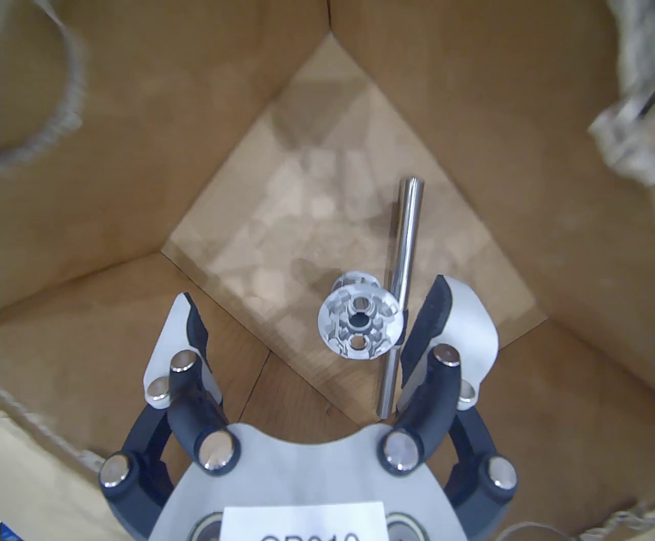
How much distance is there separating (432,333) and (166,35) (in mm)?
146

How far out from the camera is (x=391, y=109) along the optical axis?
18.0 centimetres

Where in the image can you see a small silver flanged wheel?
(359,322)

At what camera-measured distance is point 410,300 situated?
0.230 meters

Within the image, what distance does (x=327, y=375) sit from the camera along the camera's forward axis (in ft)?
0.850

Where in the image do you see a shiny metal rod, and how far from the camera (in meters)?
(404,256), 0.208 meters

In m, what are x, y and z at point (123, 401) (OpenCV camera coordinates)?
(-0.107, 0.071, 0.131)

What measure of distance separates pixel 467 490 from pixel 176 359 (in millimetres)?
95

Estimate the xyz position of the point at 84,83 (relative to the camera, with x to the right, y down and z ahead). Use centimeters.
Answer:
(-7.9, -6.3, 7.5)

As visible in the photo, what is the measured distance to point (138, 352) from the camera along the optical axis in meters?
0.155

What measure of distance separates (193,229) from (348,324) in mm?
161

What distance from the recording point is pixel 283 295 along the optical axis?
0.778 ft

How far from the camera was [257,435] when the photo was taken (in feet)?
0.203

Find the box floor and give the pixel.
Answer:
(287, 169)

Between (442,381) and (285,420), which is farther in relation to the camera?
(285,420)

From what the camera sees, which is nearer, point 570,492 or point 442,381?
point 442,381

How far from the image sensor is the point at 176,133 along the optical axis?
0.131 meters

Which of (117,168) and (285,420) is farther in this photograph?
(285,420)

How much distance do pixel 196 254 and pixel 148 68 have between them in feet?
0.534

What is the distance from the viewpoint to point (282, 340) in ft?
0.825
